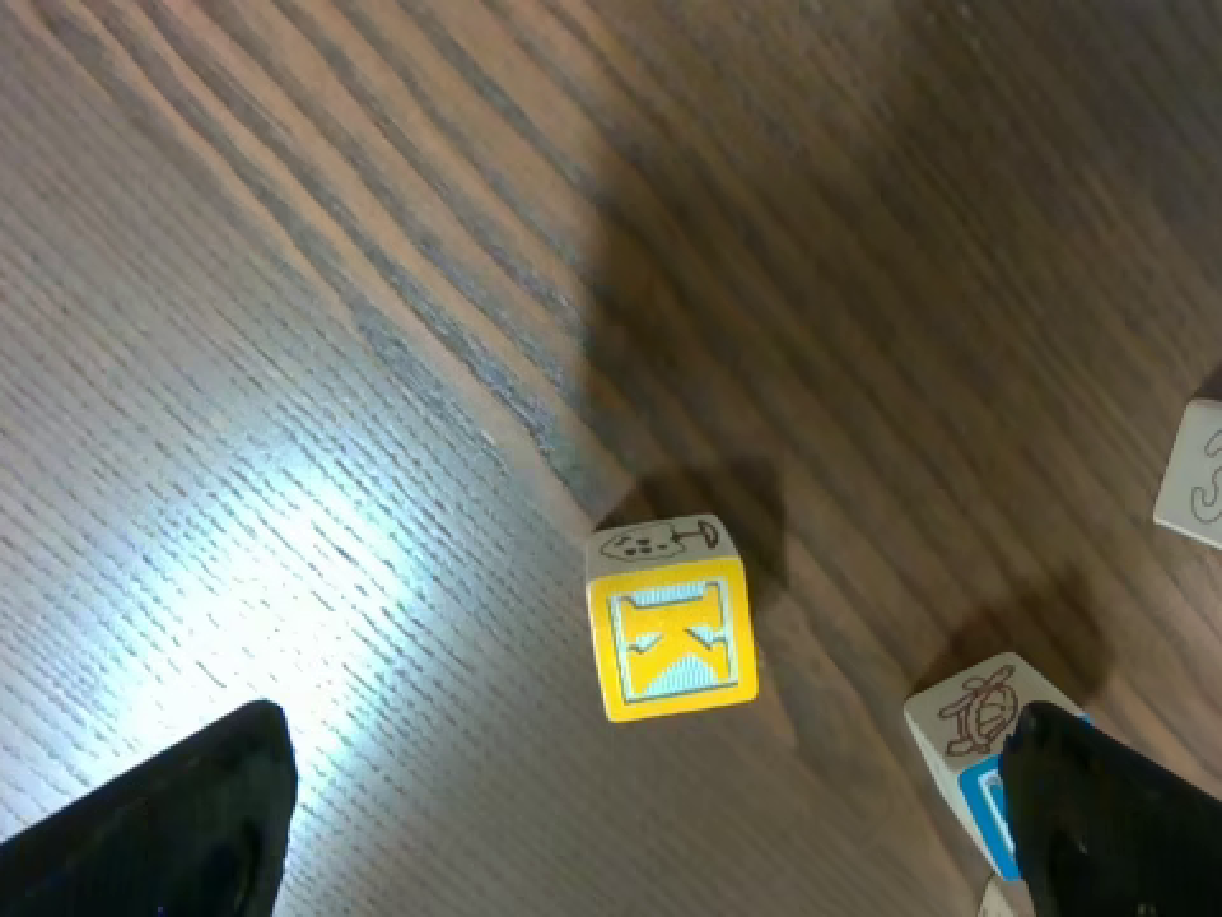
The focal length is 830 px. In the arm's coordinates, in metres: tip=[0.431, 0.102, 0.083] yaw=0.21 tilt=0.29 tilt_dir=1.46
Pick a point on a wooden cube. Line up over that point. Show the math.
Wooden cube: pixel (668, 594)
Going straight down, the gripper lands at: (606, 584)
Offset right in the picture ~ 0.011 m
Offset up in the picture ~ -0.001 m
Picture right, in the arm's axes = (cos(yaw), sin(yaw)) = (cos(0.21), sin(0.21)) = (0.978, 0.208)
Picture up, in the arm's axes = (-sin(yaw), cos(yaw)) = (-0.208, 0.978)
Move = offset right * picture right + offset up * picture up = 0.011 * (0.978, 0.208) + (-0.001) * (-0.208, 0.978) = (0.011, 0.001) m
Goal = tip + move = (0.431, 0.102) + (0.011, 0.001) = (0.442, 0.103) m
Length of the move = sqrt(0.011**2 + 0.001**2) = 0.011 m
Lined up to begin with (within 0.02 m)? 0.011 < 0.02, so yes
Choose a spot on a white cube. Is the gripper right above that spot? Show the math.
White cube: pixel (961, 714)
Going straight down, the gripper lands at: (606, 584)
Offset right in the picture ~ 0.079 m
Offset up in the picture ~ -0.037 m
Picture right, in the arm's axes = (cos(yaw), sin(yaw)) = (cos(0.21), sin(0.21)) = (0.978, 0.208)
Picture up, in the arm's axes = (-sin(yaw), cos(yaw)) = (-0.208, 0.978)
Move = offset right * picture right + offset up * picture up = 0.079 * (0.978, 0.208) + (-0.037) * (-0.208, 0.978) = (0.085, -0.020) m
Goal = tip + move = (0.431, 0.102) + (0.085, -0.020) = (0.516, 0.082) m
Length of the move = sqrt(0.085**2 + (-0.020)**2) = 0.087 m
Lined up (within 0.02 m)? 0.087 >= 0.02, so no
